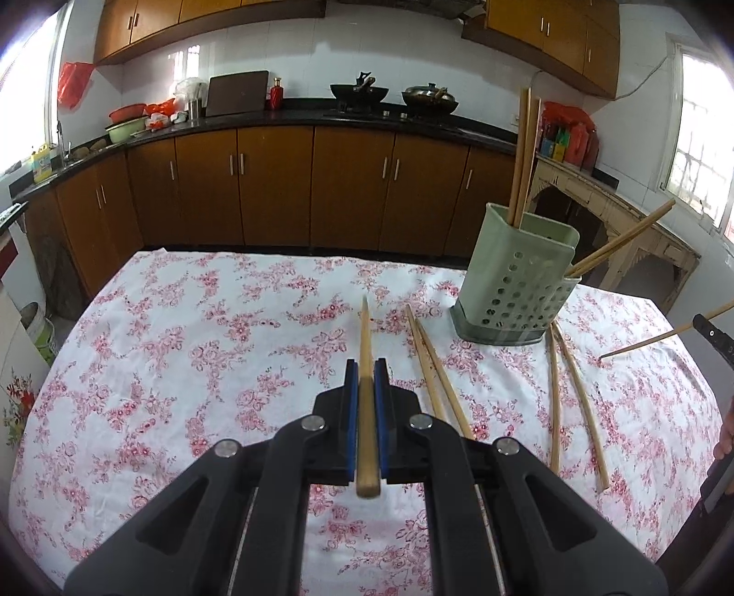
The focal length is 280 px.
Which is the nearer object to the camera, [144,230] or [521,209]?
[521,209]

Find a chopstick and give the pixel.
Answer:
(365, 339)

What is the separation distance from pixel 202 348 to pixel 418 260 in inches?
58.14

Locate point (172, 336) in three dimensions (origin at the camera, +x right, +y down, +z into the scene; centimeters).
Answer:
(-21.1, 4.0, 25.3)

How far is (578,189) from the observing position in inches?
34.55

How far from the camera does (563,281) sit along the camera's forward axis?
243mm

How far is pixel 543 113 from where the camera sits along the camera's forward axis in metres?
1.387

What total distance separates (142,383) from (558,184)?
1.511 meters

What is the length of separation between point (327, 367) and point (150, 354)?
0.193 m

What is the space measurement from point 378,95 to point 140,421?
5.090 feet

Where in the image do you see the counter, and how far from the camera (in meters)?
(222, 123), 1.040 meters

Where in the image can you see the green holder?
[519,280]

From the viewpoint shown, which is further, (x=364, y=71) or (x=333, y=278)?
(x=364, y=71)

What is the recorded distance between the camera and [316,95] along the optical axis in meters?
1.406

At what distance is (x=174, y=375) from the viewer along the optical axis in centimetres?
21.9

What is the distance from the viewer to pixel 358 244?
153.0cm

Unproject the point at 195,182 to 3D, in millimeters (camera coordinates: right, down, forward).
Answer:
(-900, -618, 1195)

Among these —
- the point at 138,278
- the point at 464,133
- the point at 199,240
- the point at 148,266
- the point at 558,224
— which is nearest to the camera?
the point at 558,224

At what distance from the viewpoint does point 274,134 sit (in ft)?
3.604

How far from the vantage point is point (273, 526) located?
0.040 m
